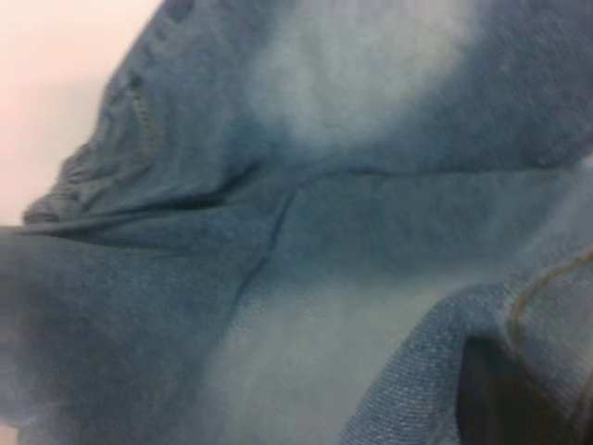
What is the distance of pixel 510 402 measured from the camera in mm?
98

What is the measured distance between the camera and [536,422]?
0.302 feet

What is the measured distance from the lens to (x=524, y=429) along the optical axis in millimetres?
90

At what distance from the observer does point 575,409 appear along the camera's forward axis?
9.6 cm

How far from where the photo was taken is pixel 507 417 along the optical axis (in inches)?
3.66
